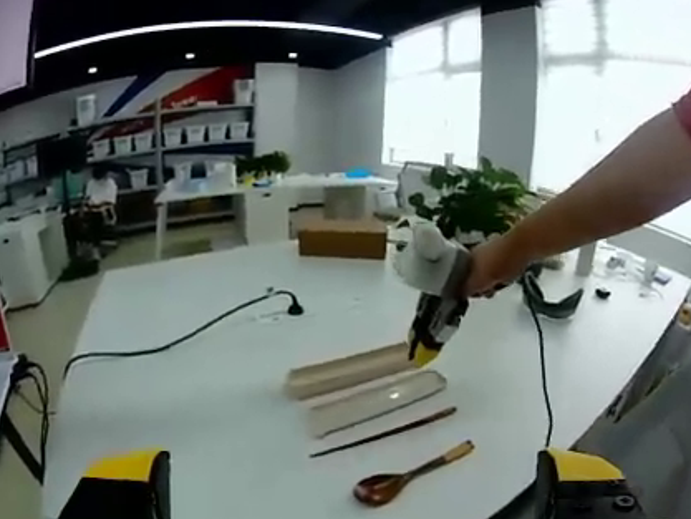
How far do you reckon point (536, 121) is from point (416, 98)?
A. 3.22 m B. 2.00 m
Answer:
B
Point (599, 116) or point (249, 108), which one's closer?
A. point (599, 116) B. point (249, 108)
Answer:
A
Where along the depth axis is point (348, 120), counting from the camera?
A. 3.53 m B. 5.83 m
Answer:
B
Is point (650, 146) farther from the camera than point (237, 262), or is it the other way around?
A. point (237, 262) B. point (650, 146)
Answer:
A
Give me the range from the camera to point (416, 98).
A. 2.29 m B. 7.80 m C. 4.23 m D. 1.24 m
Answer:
C
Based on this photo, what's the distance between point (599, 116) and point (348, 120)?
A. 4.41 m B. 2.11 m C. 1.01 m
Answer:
A
